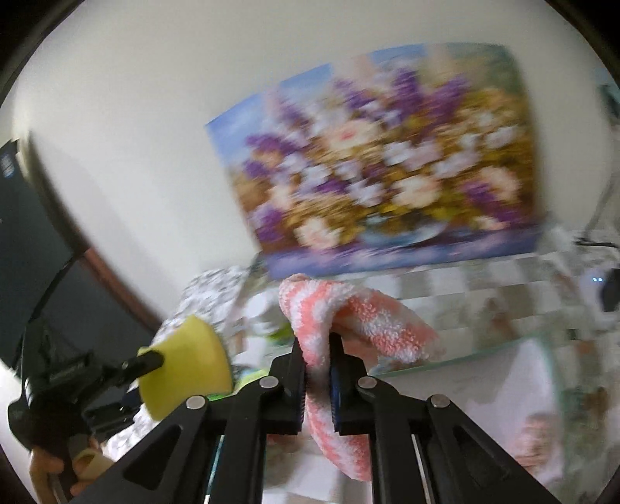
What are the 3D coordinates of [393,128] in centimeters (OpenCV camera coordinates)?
(12.9, -23.4, 31.9)

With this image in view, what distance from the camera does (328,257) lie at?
0.498 m

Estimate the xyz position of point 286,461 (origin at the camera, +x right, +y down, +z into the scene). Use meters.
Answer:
(-0.041, 0.281, 0.274)

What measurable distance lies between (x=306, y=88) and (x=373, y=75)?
0.378 ft

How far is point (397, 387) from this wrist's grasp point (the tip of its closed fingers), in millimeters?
242

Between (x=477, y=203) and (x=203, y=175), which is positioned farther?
(x=203, y=175)

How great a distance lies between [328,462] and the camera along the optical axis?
10.06 inches

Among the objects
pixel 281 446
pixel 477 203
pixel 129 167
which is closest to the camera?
pixel 281 446

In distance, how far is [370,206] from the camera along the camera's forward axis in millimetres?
410

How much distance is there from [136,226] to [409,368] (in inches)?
39.94

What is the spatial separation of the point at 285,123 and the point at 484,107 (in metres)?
0.351

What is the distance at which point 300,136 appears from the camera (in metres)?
0.371

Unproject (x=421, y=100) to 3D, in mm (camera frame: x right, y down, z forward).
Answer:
(170, -272, 275)

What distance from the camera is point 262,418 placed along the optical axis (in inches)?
2.48

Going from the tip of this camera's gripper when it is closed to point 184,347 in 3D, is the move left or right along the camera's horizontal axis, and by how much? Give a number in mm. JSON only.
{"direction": "left", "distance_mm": 116}

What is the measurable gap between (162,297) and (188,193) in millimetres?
778

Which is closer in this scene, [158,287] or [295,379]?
[295,379]

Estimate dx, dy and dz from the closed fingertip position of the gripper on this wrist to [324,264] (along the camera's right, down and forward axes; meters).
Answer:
(0.021, -0.055, 0.382)

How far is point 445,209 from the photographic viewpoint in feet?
1.195

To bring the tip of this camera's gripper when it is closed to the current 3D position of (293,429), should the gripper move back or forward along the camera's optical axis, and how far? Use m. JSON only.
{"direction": "back", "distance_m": 0.064}

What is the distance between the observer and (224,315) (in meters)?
0.568

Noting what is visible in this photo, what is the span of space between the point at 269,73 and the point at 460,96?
1.143ft

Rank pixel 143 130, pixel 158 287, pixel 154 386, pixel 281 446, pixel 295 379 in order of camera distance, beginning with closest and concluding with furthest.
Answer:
pixel 295 379
pixel 154 386
pixel 281 446
pixel 143 130
pixel 158 287

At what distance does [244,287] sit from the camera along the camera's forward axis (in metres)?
0.576

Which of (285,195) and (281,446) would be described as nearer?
(281,446)

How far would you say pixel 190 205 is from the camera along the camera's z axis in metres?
0.615

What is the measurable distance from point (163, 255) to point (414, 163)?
0.924 meters
